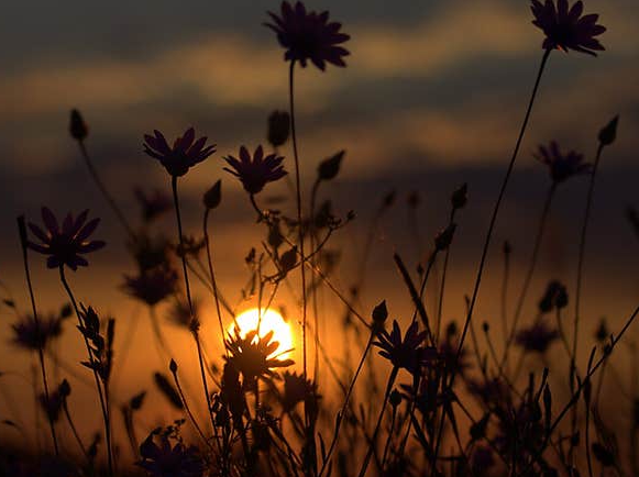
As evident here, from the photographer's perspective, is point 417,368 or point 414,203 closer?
point 417,368

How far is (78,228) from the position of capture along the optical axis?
270 centimetres

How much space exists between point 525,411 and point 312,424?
3.73ft

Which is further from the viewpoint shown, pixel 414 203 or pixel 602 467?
pixel 414 203

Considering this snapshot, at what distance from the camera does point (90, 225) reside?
106 inches

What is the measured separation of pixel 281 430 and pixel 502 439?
3.25 feet

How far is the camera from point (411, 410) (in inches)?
97.9

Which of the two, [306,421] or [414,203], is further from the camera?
[414,203]

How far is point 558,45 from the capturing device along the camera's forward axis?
2.84m

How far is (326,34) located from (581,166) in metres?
1.10

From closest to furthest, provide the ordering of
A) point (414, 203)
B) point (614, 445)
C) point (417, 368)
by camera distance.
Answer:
point (417, 368)
point (614, 445)
point (414, 203)

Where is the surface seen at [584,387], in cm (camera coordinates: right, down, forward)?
(65, 36, 277)

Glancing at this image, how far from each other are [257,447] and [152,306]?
101 centimetres

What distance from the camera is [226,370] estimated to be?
2475 mm

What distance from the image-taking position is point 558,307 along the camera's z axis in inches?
122

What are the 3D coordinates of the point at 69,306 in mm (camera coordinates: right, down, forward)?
(-750, 203, 3423)

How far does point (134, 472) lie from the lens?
3.00 m

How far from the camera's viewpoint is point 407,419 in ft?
8.94

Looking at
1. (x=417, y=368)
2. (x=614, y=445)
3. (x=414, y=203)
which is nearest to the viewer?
(x=417, y=368)

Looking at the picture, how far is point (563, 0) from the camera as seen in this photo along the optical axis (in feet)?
9.19

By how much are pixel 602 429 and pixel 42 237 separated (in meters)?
1.52

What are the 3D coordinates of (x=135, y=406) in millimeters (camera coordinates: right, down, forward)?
(-526, 480, 3255)

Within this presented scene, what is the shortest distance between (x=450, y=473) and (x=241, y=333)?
0.71 m
